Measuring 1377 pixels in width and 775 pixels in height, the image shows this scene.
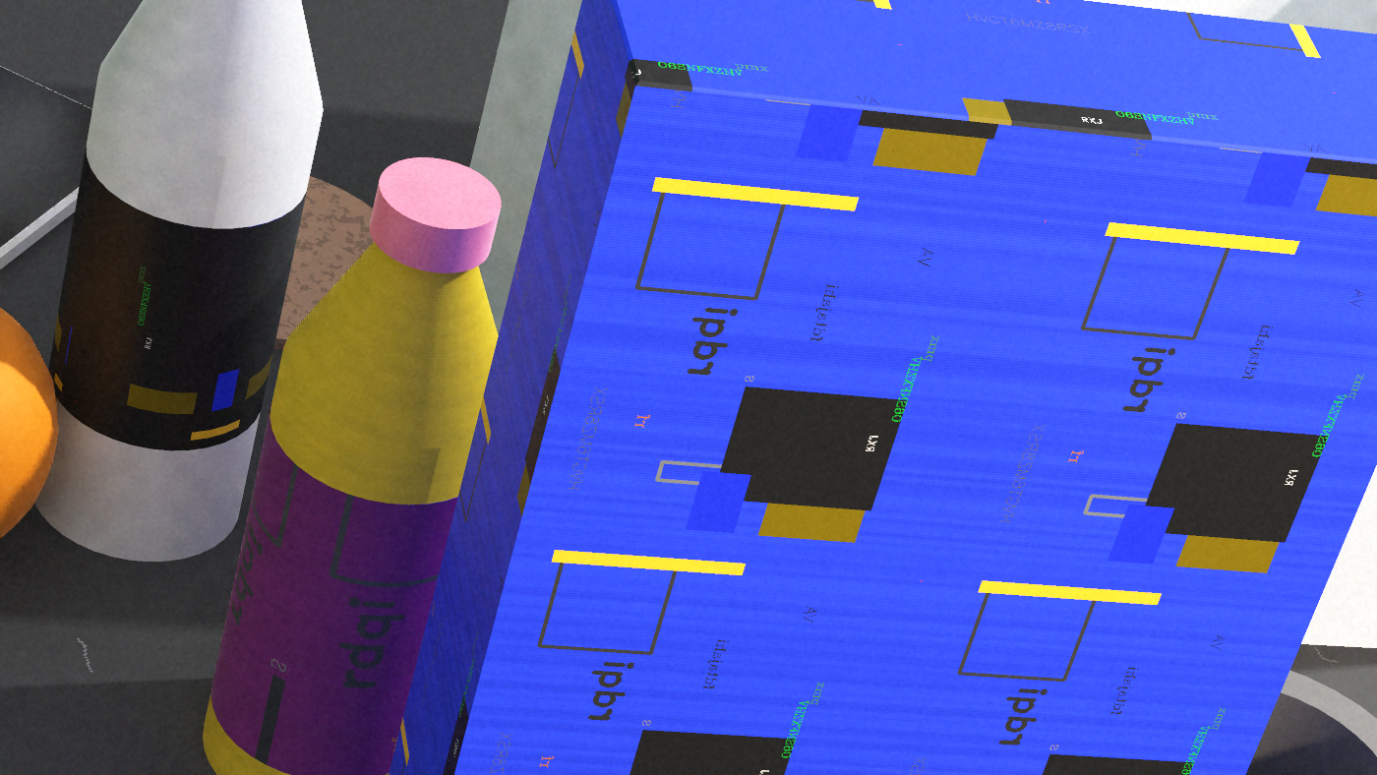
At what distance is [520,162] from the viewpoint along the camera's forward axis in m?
1.193

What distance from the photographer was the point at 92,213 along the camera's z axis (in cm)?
103.2

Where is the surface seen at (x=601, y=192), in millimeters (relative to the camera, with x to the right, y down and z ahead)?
(-18, -41, 806)

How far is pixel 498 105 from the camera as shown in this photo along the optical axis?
4.025 ft

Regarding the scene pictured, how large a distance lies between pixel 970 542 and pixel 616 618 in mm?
82

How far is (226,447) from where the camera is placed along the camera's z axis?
1074 millimetres

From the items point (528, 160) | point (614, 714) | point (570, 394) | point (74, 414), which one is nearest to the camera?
point (570, 394)

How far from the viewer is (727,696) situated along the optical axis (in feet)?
2.934

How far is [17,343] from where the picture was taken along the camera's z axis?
1039mm

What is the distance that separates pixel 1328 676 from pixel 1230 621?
27.4 centimetres

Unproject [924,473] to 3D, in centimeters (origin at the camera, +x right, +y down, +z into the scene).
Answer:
(5.2, 1.9, 86.2)

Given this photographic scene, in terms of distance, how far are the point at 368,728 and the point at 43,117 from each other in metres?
0.317

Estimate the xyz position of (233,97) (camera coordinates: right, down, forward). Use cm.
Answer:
(-11.8, -7.5, 100.2)

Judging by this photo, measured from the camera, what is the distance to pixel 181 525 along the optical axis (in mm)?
1082

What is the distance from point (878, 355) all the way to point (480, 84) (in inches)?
20.09

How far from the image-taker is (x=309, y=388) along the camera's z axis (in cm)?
94.9

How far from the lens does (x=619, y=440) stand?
842 millimetres

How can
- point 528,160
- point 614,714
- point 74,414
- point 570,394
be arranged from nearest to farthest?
1. point 570,394
2. point 614,714
3. point 74,414
4. point 528,160

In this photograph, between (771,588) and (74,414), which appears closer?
(771,588)

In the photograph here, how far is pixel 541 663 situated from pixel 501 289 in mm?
342

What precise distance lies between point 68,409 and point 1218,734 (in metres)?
0.336

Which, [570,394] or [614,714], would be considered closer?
[570,394]

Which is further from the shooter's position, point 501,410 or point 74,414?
point 74,414
